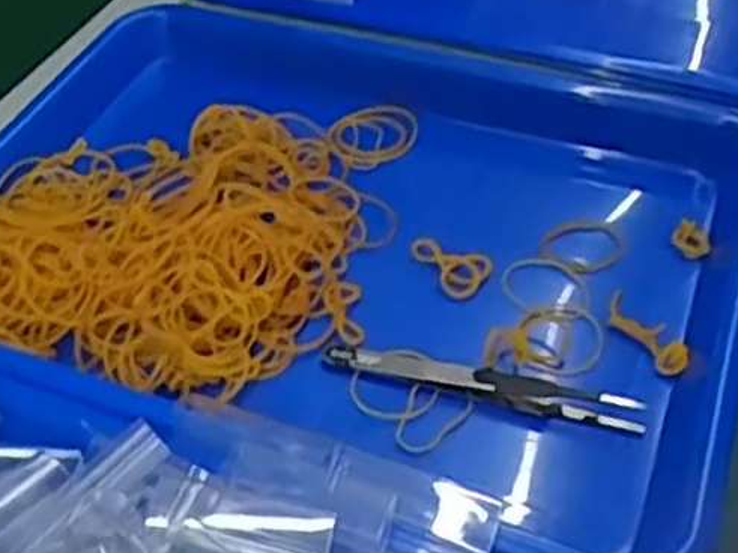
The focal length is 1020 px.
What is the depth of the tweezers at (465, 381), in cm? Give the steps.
Edge pixels: (326, 349), (641, 421)
True size parallel to the image plane: about 12.0 cm
Size in pixels = sqrt((641 - 326)^2 + (421 - 349)^2) = 323 px
Depth = focal length * true size / size in pixels = 1020 * 12.0 / 323 = 37.9 cm
